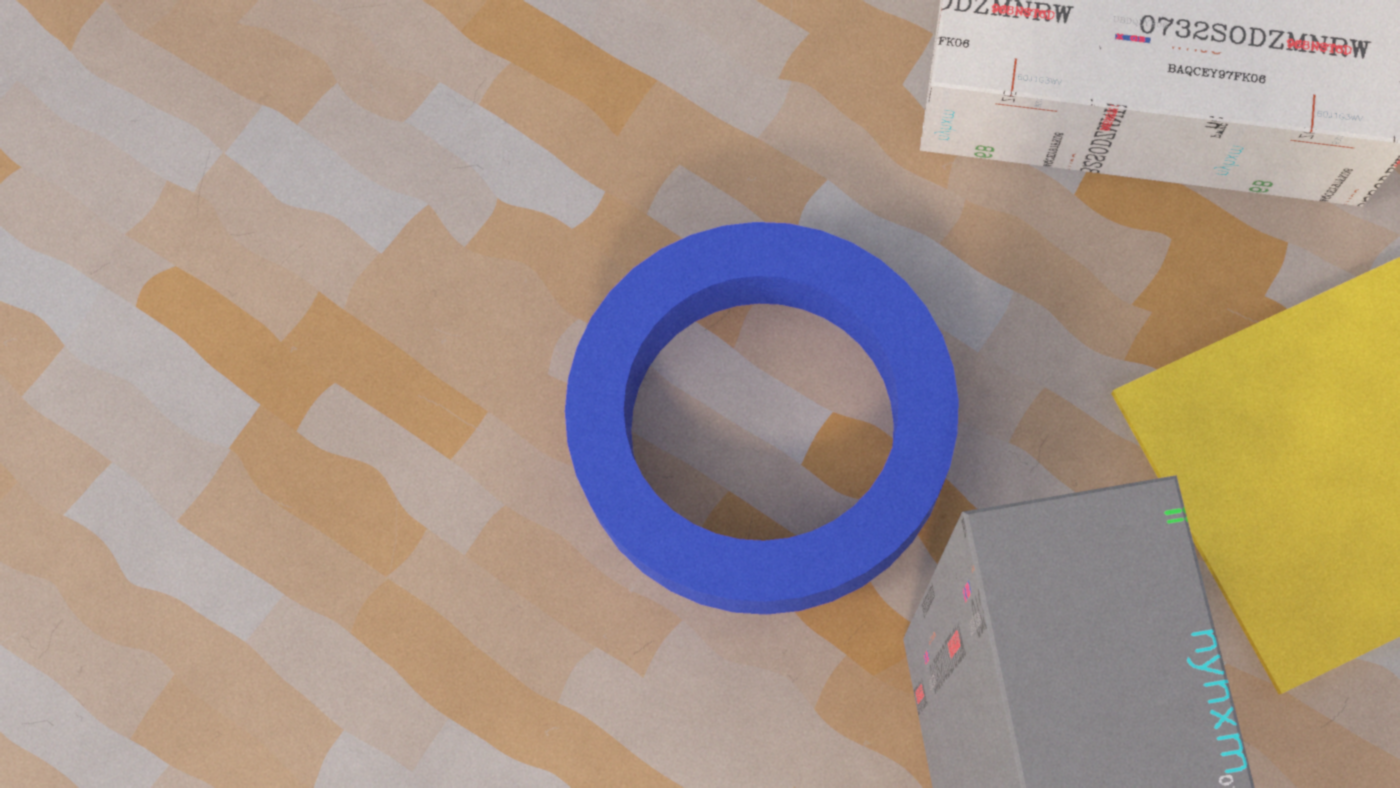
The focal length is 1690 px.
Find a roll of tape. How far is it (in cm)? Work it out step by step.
Pixel: (750, 279)
Edge pixels: (676, 241), (852, 591)
Size in pixels = sqrt((852 - 676)^2 + (591 - 241)^2) = 392 px
Actual size ≈ 11.1 cm
Distance from the camera = focal length * actual size / size in pixels = 1690 * 11.1 / 392 = 47.9 cm
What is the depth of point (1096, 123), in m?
0.473
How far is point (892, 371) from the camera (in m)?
0.467
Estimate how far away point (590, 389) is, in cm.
47.0
